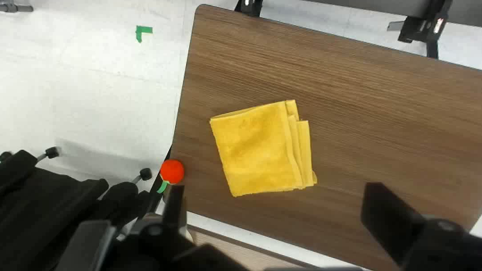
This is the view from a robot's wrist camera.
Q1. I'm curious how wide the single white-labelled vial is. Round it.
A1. I don't see a single white-labelled vial.

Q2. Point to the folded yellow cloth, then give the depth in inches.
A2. (263,150), 26 in

